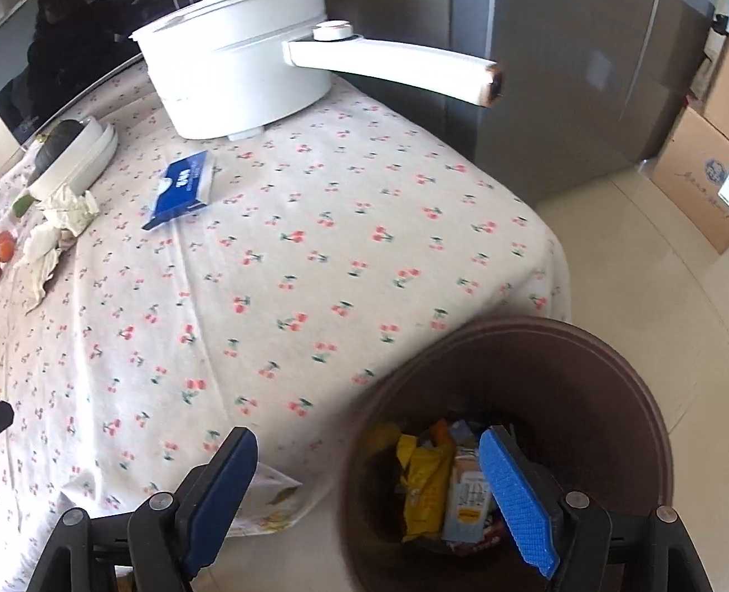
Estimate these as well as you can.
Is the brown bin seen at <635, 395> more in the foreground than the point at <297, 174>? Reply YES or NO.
YES.
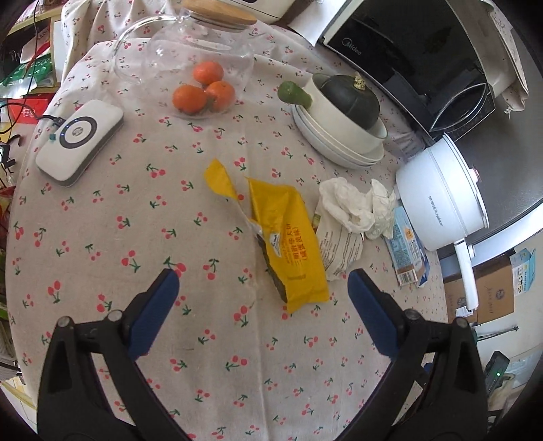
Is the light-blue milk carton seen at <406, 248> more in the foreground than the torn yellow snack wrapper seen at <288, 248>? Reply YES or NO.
NO.
